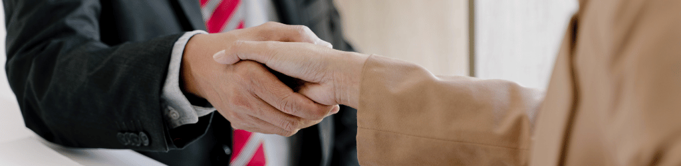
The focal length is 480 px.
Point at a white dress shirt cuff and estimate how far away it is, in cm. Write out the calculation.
Pixel: (175, 93)
Edges: (179, 37), (180, 125)
Size in the image = sqrt((180 - 179)^2 + (125 - 37)^2) = 88 px
Actual size: about 9.5 cm
Depth = focal length * actual size / size in the image = 480 * 9.5 / 88 = 51.8 cm
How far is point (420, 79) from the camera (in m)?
0.393
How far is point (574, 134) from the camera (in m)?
0.263
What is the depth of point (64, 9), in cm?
58.2
